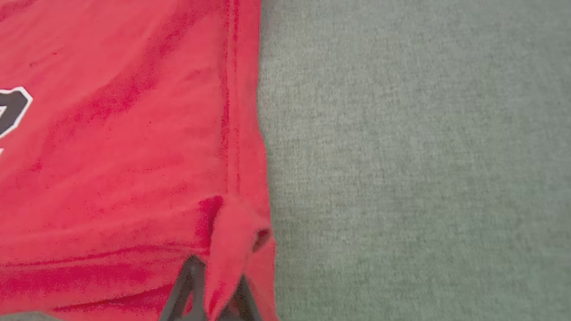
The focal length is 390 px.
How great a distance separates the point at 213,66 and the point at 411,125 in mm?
99

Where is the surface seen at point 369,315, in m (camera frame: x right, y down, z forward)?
(0.029, 0.053, 0.136)

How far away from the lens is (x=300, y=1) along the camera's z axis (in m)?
0.244

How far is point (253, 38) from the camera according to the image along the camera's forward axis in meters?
0.221

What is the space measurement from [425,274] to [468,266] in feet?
0.047

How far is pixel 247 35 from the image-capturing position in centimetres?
22.2

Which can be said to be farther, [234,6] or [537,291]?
[234,6]

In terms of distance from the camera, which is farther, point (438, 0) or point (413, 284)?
point (438, 0)

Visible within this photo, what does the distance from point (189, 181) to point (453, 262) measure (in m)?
0.104

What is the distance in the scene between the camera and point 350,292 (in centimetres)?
14.1

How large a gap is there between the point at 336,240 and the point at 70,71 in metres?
0.184

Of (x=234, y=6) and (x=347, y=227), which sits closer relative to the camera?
(x=347, y=227)

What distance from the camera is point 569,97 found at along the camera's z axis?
0.183 metres

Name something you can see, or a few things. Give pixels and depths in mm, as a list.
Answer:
- garment (14, 172): 180 mm

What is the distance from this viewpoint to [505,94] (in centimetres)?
18.6

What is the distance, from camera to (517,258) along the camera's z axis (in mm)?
145

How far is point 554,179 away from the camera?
0.530 feet

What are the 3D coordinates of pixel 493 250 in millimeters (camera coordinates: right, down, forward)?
(70, 32, 147)
